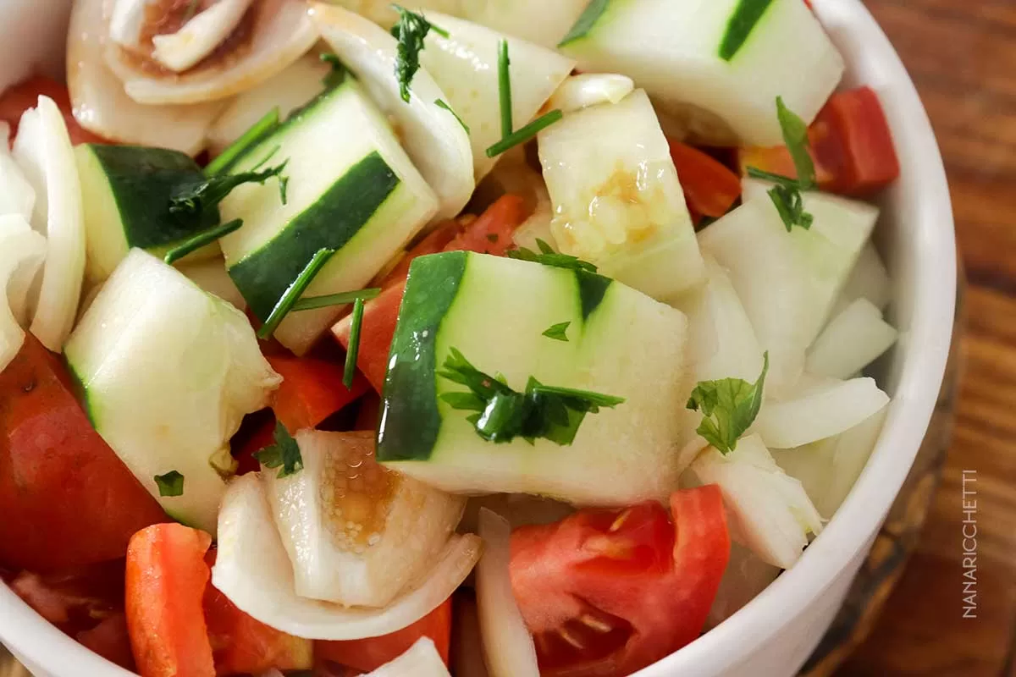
Question: Need the closer of the red tomato at (842, 146) and the cucumber chunk at (523, 352) to the camera.
Answer: the cucumber chunk

Question: From the camera, how far is the cucumber flesh at (168, 380)?
Answer: 165 mm

Question: Quick sanity check: the chopped parsley at (519, 407) more than 200 mm out from the camera?
Answer: no

